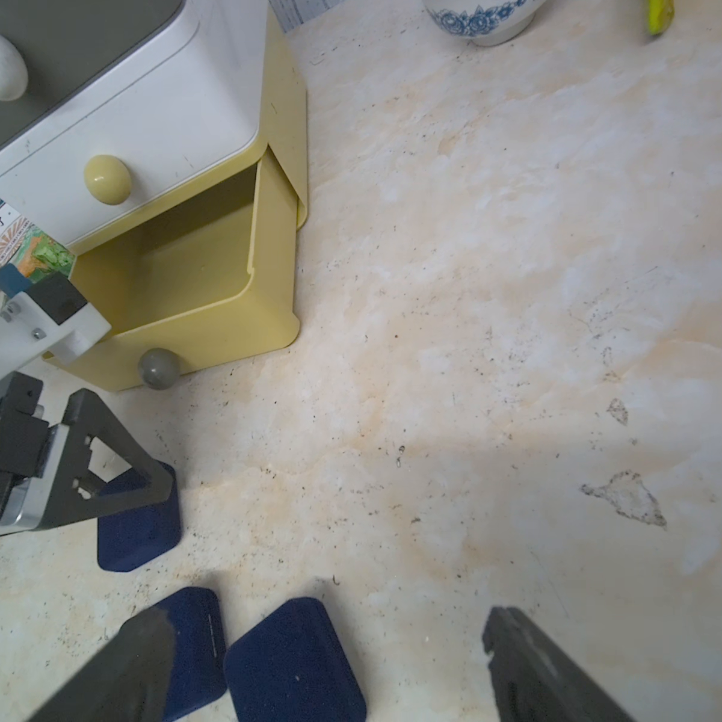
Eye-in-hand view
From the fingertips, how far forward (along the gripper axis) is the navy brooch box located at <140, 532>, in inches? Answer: Looks like 4.7 in.
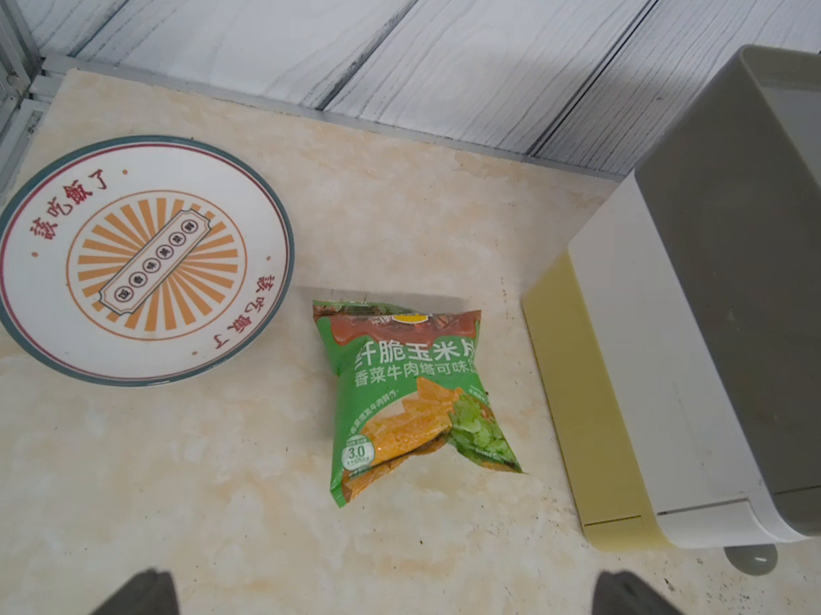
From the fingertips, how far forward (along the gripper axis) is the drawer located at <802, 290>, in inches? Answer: Looks like 4.3 in.
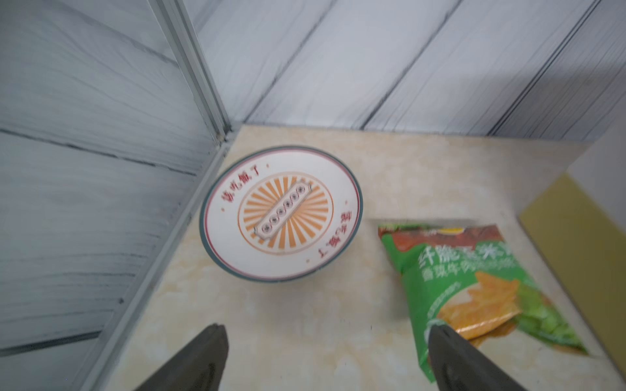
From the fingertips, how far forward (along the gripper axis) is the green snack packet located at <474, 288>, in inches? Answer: Looks like 2.6 in.
